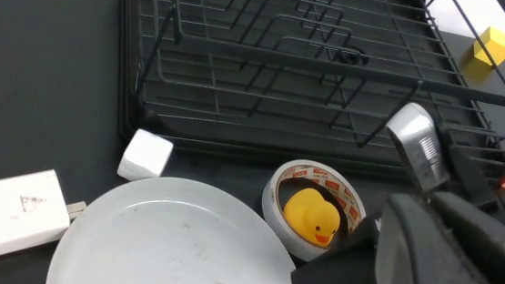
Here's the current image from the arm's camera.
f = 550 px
gripper aperture needed for the yellow duck? A rough figure will do. Write numbers in words.
Answer:
five centimetres
Report the point-to-point distance between the rack seen at x=277, y=54 and the white cube seen at x=147, y=152. A rough figure will do. Write numbers in words.
Answer:
thirteen centimetres
Measure the width of the white cube seen at x=147, y=152 from the image. A rough figure will do. Write numbers in words.
Answer:
three centimetres
Tell me how far into the scene the plate sits, measured from the camera. A rough figure will do. Write numbers in words.
Answer:
forty-three centimetres
Compute the depth of the rack in camera coordinates. A rough figure will do. Write numbers in words.
Answer:
forty-two centimetres
